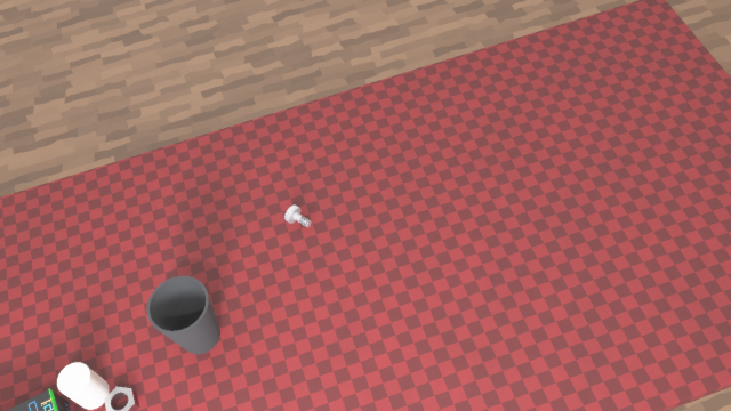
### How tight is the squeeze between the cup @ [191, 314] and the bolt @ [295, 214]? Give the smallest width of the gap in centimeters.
approximately 15.3 cm

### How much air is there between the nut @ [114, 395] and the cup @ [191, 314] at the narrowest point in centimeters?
approximately 7.0 cm

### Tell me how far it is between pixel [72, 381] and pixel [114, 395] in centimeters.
approximately 5.2 cm

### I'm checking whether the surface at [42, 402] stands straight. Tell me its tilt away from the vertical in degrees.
approximately 90 degrees

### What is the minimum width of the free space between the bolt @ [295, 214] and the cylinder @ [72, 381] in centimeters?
approximately 28.9 cm

